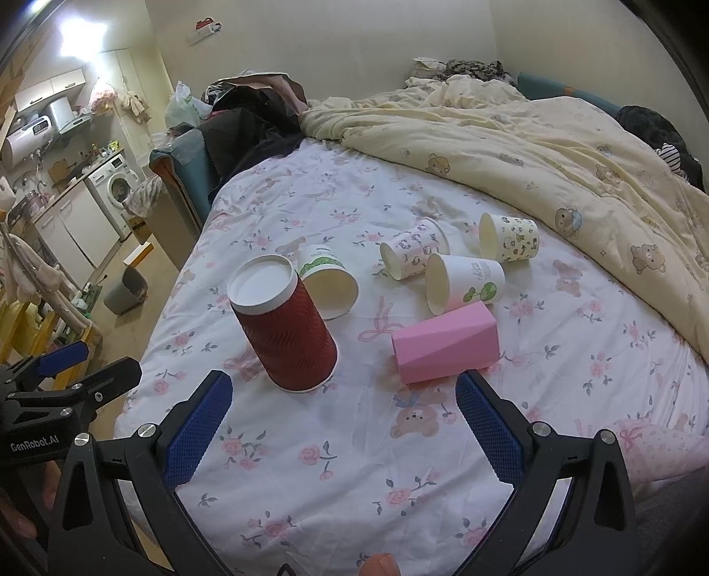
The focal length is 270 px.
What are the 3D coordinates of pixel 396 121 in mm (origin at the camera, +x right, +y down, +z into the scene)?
(142, -468, 620)

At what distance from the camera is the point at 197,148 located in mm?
549

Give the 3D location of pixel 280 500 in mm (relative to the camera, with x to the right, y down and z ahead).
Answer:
(-56, 180, 185)

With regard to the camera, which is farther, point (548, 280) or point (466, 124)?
point (466, 124)

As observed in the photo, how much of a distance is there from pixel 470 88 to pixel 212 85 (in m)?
1.24

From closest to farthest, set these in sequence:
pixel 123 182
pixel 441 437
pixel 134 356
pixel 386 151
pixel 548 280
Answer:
pixel 441 437 < pixel 548 280 < pixel 386 151 < pixel 134 356 < pixel 123 182

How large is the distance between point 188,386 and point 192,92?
174.6 cm

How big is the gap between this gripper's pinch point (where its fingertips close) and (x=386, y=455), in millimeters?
133

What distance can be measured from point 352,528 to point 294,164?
0.78 m

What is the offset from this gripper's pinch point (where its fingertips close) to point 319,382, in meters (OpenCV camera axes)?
(-0.026, 0.054, 0.143)

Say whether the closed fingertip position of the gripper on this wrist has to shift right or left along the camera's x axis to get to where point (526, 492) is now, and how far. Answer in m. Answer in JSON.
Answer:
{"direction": "right", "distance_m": 0.042}

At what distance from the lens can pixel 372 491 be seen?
0.18m

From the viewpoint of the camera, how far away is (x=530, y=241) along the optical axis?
28.3 centimetres

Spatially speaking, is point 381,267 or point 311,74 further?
point 311,74

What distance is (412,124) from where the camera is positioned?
1.836 ft

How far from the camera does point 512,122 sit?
593 millimetres

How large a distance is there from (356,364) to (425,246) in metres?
0.16

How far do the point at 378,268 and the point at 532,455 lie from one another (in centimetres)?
33.2

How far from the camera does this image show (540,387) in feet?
0.68

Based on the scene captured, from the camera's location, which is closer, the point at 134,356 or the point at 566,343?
the point at 566,343

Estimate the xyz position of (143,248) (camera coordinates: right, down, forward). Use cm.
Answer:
(-151.7, -35.3, 164.1)

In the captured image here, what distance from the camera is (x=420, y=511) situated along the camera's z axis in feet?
0.52

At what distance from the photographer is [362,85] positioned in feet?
4.04

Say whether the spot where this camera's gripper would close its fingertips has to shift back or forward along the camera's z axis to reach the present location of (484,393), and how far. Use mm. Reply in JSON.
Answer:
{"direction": "back", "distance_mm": 44}

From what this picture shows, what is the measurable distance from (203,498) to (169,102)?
1444 millimetres

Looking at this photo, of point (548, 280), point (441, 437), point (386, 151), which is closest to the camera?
point (441, 437)

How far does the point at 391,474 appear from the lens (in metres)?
0.19
